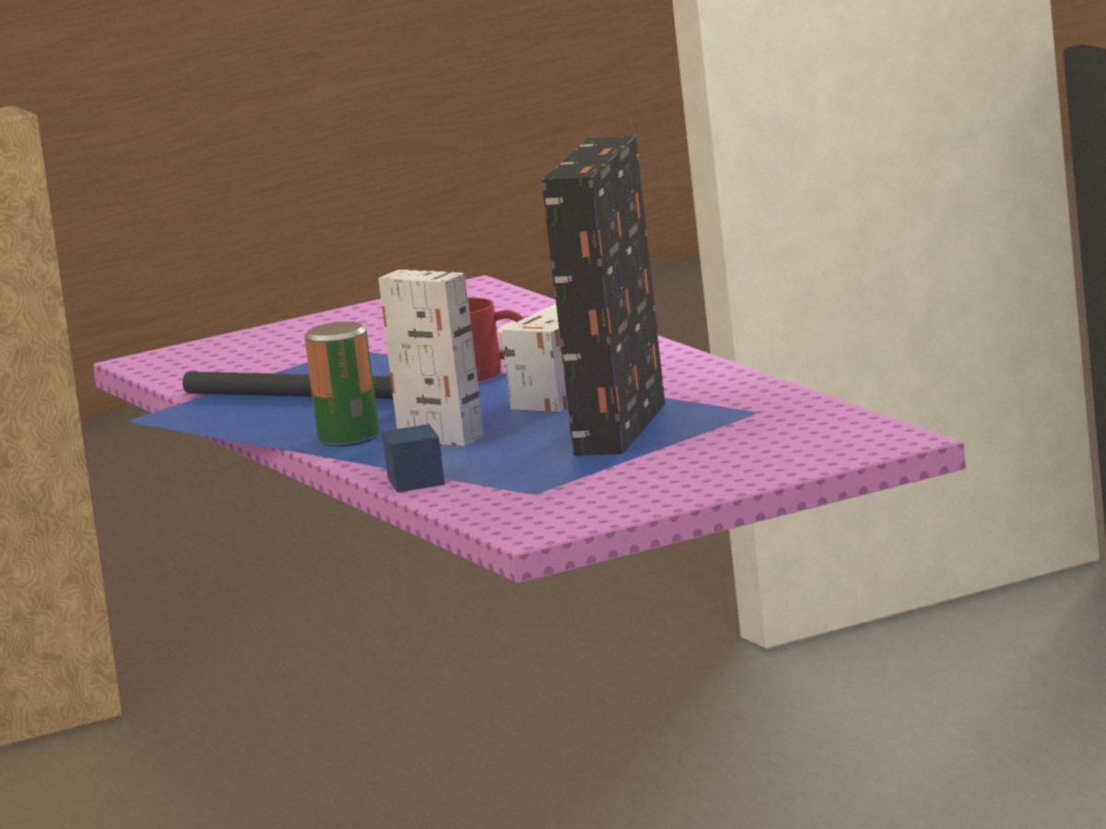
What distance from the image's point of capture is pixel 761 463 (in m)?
5.053

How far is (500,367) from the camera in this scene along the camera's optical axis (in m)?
5.530

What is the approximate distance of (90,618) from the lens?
6.841 meters

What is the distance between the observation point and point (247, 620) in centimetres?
727.0

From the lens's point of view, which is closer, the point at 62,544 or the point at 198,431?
the point at 198,431

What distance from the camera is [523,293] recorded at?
19.318 feet

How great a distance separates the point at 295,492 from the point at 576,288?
2855mm

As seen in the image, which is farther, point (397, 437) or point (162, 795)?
point (162, 795)

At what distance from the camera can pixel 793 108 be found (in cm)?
672.0

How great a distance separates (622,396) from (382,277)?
29.5 cm

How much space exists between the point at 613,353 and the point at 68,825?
162.3 cm

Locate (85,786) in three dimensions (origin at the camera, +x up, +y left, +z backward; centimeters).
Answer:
(-49.1, 61.7, -661.8)

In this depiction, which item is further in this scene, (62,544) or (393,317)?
(62,544)

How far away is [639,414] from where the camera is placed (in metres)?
5.213

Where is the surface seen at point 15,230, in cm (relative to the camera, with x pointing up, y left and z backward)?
(24.5, 71.7, -668.9)

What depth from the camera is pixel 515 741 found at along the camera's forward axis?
6.595 meters

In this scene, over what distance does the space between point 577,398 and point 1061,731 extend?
57.32 inches
